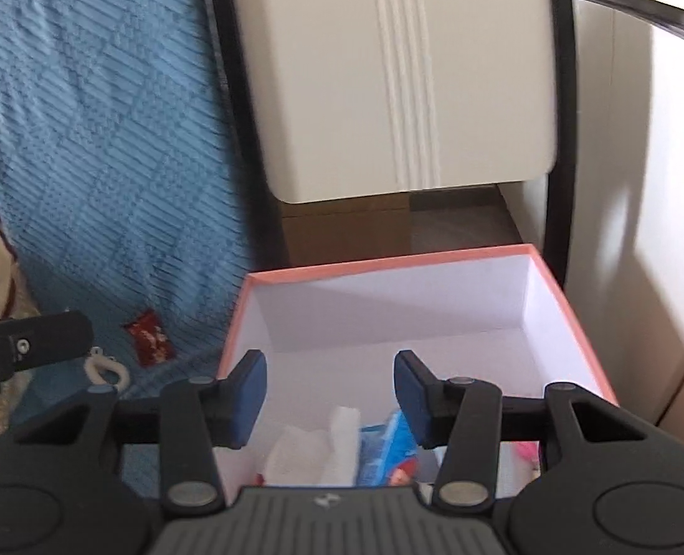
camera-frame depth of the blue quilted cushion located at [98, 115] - 42.5 cm
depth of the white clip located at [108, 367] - 53.7 cm
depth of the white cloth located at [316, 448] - 40.4 cm
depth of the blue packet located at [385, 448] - 34.6 cm
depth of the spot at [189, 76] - 39.2 cm
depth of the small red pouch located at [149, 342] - 54.7 cm
